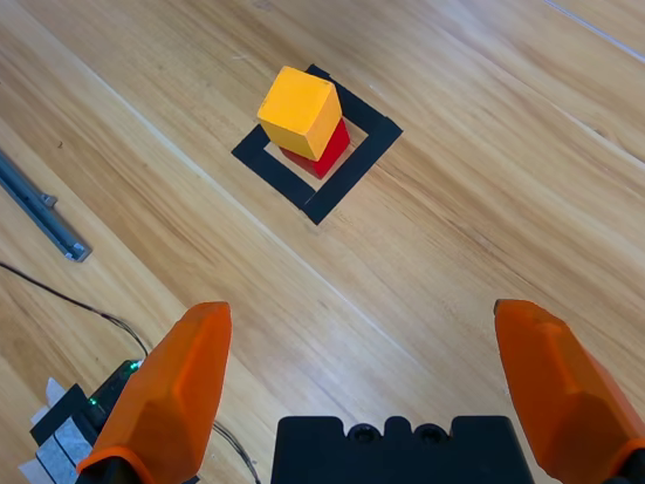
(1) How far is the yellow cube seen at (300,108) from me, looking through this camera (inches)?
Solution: 11.7 in
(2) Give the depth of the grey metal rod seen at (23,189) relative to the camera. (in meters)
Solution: 0.398 m
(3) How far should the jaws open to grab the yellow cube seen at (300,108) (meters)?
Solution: 0.052 m
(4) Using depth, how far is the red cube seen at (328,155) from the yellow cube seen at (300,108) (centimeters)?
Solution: 5.6 cm
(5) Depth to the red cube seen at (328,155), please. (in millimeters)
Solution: 349 mm
